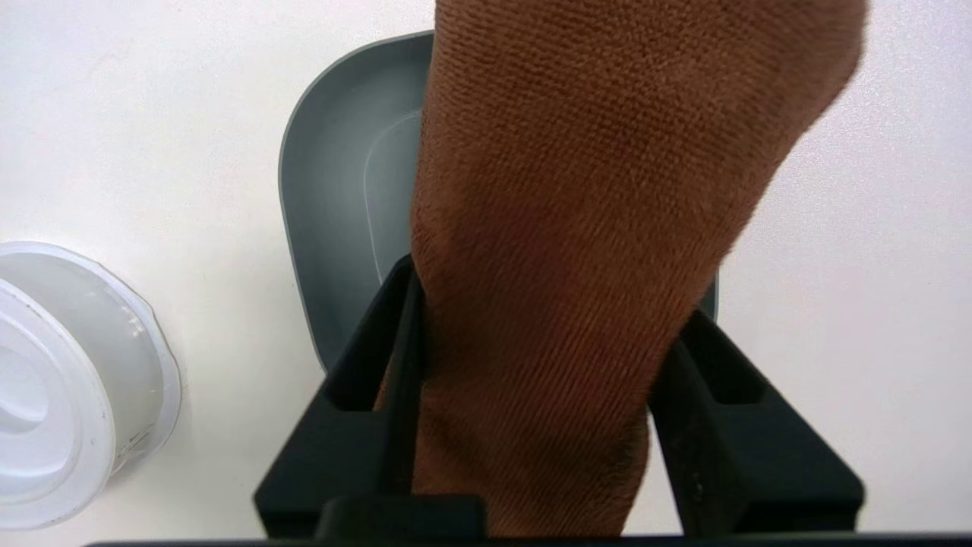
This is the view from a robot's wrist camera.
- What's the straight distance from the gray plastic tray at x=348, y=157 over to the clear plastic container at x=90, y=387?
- I'd say 4.8 inches.
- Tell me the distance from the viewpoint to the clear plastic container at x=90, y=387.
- The depth is 6.8 inches.
